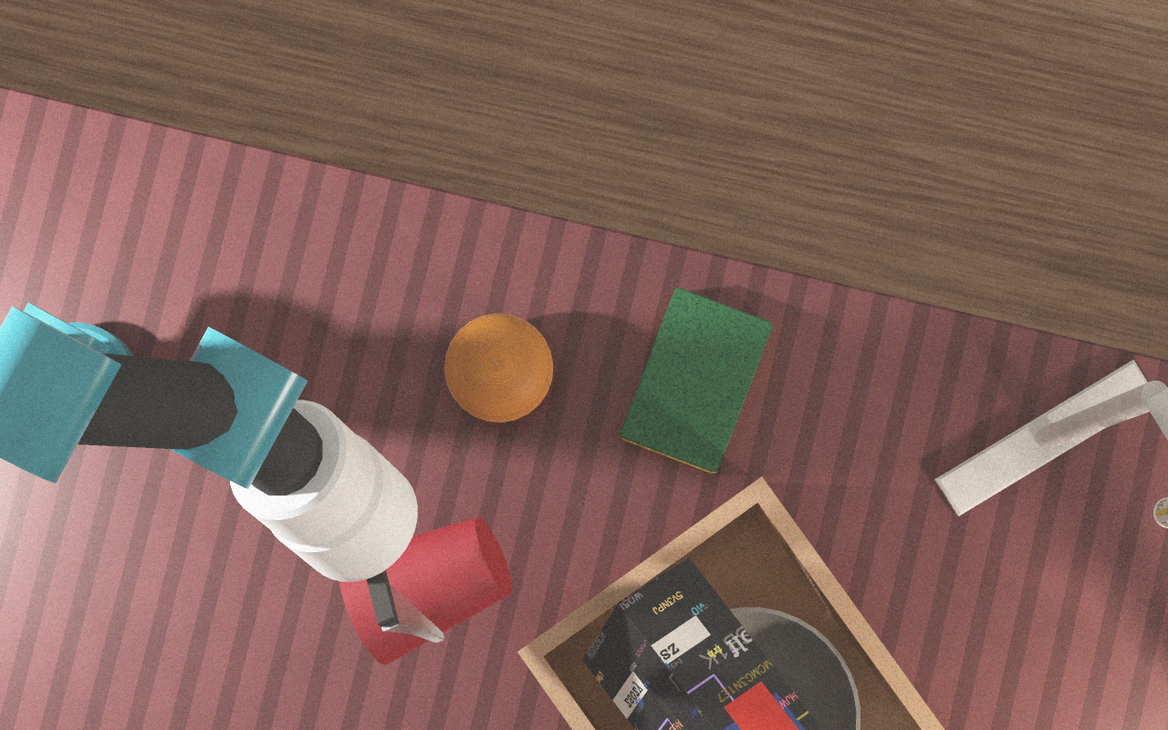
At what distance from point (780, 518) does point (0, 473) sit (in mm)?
546

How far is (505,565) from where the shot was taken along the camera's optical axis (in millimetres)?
1666

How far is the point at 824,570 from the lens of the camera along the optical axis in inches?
69.06

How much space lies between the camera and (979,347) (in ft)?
6.04

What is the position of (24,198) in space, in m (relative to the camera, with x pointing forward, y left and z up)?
(1.864, 0.395, 0.117)

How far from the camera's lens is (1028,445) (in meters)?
1.82

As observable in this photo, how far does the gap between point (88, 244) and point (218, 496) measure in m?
0.20

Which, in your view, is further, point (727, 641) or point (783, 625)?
point (783, 625)

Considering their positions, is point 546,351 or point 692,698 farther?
point 546,351

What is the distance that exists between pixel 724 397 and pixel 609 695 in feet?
0.72

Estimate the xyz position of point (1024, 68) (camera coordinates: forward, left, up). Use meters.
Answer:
(2.582, -0.430, 0.289)

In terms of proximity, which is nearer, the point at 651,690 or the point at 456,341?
the point at 651,690

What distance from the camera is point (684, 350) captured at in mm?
1817

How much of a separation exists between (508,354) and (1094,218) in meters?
0.97

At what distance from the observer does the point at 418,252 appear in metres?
1.85

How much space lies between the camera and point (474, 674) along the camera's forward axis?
1.83 m

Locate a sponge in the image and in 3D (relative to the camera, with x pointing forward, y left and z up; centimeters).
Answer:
(695,380), at (181.5, -7.7, -1.1)

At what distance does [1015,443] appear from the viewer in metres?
1.82
